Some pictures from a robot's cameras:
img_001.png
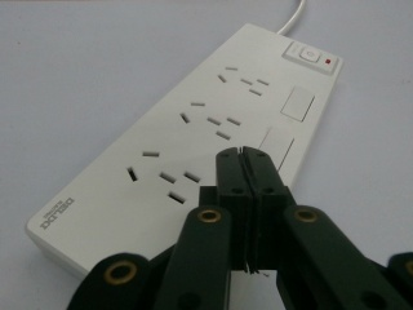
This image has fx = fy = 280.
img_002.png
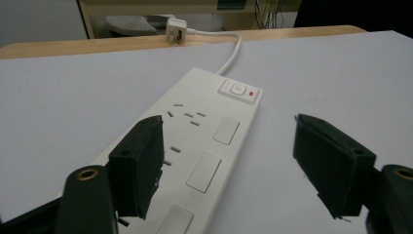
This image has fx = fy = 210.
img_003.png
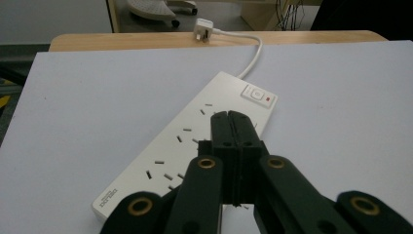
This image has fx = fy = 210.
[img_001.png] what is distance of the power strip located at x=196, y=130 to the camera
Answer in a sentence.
The power strip located at x=196, y=130 sits about 15.0 centimeters away.
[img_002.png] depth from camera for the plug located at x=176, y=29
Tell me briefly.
Close to 37.3 centimeters.
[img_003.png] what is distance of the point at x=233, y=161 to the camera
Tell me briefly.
8.0 centimeters from the camera.
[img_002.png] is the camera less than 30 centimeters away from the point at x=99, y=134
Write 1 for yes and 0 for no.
1
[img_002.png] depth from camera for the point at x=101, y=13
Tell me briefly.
Estimated at 116.5 centimeters.
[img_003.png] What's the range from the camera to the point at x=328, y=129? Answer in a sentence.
The point at x=328, y=129 sits about 27.5 centimeters away.
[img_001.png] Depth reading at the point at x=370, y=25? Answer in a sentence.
The depth is 31.5 centimeters.
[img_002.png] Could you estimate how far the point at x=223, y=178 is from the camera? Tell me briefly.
Maybe 14.3 centimeters.
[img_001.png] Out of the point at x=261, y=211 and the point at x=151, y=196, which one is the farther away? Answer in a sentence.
The more distant is the point at x=151, y=196.
